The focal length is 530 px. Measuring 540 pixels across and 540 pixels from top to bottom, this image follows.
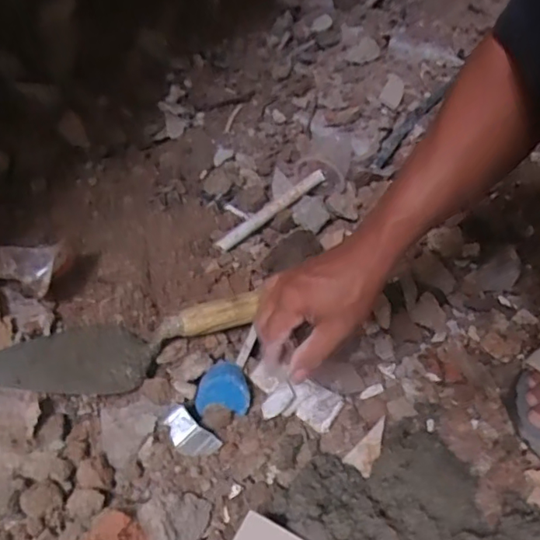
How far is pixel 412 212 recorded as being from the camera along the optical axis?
0.411 m

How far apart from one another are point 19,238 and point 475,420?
22.15 inches

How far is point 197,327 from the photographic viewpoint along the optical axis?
1.826 ft

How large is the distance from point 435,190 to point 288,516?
286 mm

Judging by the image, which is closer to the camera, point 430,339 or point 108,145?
point 430,339

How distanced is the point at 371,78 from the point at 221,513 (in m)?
0.692

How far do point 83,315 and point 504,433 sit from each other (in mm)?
449

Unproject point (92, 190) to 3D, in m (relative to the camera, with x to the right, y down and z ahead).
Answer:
(-0.236, -0.105, 0.713)

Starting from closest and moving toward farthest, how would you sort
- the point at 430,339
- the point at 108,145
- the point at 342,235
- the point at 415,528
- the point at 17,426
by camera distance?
the point at 415,528
the point at 17,426
the point at 430,339
the point at 342,235
the point at 108,145

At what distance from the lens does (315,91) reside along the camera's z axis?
2.792ft

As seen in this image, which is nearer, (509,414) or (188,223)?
(509,414)

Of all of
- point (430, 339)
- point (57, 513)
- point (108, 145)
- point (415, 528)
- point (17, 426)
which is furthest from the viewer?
point (108, 145)

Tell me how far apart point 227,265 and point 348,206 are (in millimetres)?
184

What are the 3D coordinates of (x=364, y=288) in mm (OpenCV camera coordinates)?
(74, 15, 412)

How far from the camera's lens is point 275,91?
2.825 ft

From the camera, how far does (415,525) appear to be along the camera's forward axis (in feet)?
1.323

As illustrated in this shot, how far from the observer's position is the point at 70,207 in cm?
69.4

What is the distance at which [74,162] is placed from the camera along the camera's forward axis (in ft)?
2.414

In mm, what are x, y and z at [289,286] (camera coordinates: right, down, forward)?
(15, 13, 420)

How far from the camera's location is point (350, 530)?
411 mm

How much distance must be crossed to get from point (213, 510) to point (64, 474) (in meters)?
0.141

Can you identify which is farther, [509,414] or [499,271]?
[499,271]

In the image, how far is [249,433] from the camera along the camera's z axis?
0.512 metres
